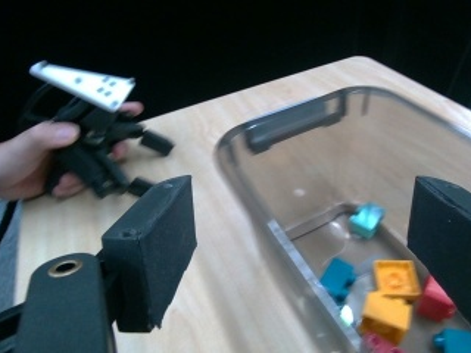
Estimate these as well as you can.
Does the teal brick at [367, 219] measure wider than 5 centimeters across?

no

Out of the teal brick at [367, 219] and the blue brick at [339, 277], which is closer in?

blue brick

